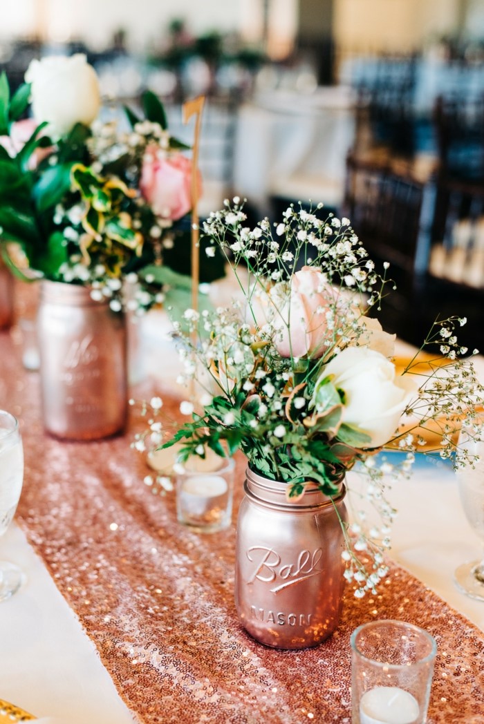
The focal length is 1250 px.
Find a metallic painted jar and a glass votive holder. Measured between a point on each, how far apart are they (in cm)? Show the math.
Metallic painted jar: pixel (289, 564), depth ~ 93.4 cm
Glass votive holder: pixel (205, 494), depth ~ 113.8 cm
Offset across the image ~ 7.5 cm
Depth offset = 113.8 - 93.4 = 20.4 cm
Straight-line distance = sqrt(offset across the image**2 + depth offset**2) = sqrt(7.5**2 + 20.4**2) = 21.7 cm
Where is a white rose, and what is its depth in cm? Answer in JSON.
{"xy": [370, 392], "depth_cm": 85.9}
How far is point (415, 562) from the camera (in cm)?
109.2
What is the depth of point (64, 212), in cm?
122.1
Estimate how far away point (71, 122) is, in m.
1.213
